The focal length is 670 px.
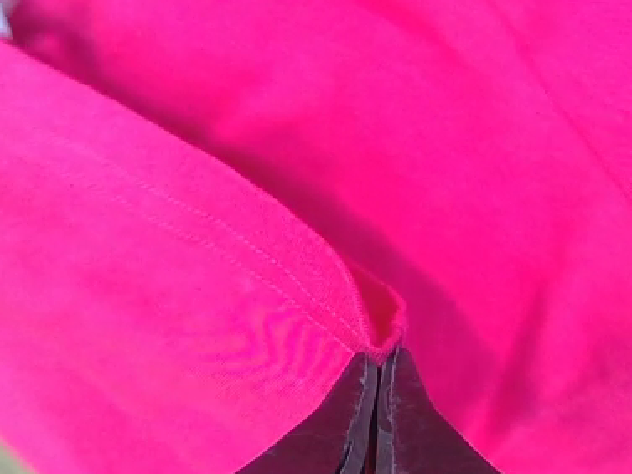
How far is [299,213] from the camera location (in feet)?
0.621

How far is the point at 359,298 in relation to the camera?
0.535 feet

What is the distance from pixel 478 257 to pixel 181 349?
88 mm

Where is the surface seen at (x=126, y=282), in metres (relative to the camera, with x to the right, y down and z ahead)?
(-0.053, 0.013, 0.194)

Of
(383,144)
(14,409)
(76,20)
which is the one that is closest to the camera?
(383,144)

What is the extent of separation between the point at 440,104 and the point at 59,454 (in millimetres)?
171

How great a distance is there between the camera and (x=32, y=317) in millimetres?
206

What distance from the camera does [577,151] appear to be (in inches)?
6.22

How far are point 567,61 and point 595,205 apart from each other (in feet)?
0.118

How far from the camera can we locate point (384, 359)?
132mm

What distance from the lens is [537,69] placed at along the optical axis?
15.7 centimetres

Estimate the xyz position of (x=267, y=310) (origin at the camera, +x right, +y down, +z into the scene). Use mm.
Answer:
(-13, 20, 183)

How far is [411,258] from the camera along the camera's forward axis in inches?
7.17

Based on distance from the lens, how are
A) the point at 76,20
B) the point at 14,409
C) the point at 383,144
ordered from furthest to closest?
the point at 14,409 → the point at 76,20 → the point at 383,144

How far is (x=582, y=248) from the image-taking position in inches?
6.38

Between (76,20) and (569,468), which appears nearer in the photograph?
(569,468)

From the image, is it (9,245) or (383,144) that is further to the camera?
(9,245)

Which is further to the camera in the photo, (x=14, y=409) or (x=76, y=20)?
(x=14, y=409)

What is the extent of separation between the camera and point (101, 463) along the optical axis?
0.220 metres

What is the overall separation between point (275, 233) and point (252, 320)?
0.026m

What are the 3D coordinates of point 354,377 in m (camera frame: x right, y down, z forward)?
(0.007, 0.026, 0.119)

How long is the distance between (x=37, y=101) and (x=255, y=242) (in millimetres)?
69

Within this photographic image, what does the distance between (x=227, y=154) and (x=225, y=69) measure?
23mm
